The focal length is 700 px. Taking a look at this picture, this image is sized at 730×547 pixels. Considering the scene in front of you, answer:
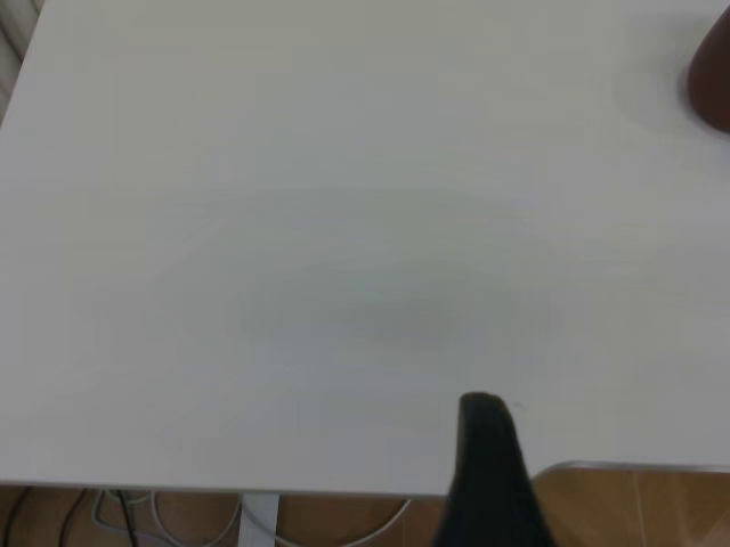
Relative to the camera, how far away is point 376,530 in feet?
3.792

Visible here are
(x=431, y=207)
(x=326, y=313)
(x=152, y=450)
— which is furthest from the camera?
(x=431, y=207)

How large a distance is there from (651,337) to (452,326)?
13.8cm

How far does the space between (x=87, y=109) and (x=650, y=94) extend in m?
0.469

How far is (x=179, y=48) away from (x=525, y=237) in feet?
1.131

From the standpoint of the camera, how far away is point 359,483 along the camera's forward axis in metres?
0.454

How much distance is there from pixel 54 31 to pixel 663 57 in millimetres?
533

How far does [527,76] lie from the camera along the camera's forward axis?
593 millimetres

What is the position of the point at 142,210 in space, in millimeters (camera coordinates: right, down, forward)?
(-180, -56, 549)

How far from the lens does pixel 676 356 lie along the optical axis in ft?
1.587

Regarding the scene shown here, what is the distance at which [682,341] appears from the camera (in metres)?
0.489

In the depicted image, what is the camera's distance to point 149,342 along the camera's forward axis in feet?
1.644

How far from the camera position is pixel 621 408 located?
46.9 centimetres

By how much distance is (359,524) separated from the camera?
1160 millimetres

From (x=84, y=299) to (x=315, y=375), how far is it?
0.597ft

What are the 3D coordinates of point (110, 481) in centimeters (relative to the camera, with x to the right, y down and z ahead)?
(-17.1, 13.0, 45.9)

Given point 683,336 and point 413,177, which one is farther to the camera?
point 413,177

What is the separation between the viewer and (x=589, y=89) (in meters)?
0.585

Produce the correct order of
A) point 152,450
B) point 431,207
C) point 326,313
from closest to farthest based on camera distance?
point 152,450 → point 326,313 → point 431,207

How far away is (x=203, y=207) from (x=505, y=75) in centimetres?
27.5

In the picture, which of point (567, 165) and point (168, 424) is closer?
point (168, 424)

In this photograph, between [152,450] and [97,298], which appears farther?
[97,298]

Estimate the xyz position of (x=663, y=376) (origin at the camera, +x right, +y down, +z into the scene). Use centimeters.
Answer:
(19.7, 6.4, 47.8)
